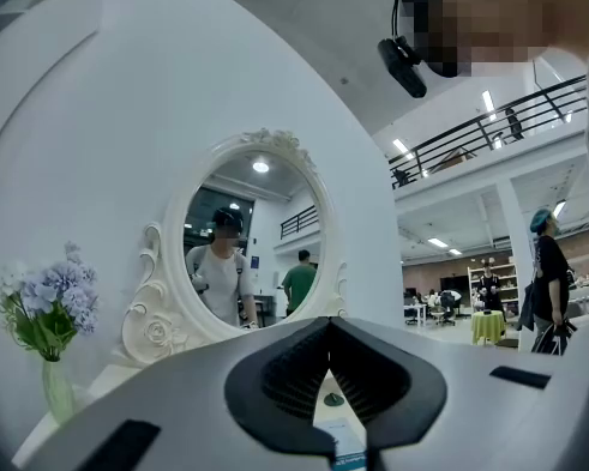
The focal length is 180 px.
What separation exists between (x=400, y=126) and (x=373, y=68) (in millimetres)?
1529

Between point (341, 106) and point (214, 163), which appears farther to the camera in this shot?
point (341, 106)

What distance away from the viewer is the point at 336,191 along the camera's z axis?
741mm

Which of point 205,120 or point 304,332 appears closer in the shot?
point 304,332

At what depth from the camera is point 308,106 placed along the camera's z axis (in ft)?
2.575

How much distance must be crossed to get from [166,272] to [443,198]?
3.368 meters

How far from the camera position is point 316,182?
2.168ft

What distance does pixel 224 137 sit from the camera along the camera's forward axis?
516 millimetres

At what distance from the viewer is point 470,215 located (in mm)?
2555

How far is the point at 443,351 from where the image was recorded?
4.9 centimetres

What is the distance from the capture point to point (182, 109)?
464mm

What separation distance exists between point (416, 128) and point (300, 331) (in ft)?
16.927

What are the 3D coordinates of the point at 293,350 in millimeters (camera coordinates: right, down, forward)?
(-2, 51, 73)

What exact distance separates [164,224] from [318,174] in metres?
0.525

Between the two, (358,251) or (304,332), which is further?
(358,251)

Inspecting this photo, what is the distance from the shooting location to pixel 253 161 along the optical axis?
575mm

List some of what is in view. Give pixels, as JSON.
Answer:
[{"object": "oval mirror", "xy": [250, 242]}]

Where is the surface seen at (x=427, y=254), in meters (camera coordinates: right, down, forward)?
(4.588, 0.734, 5.244)
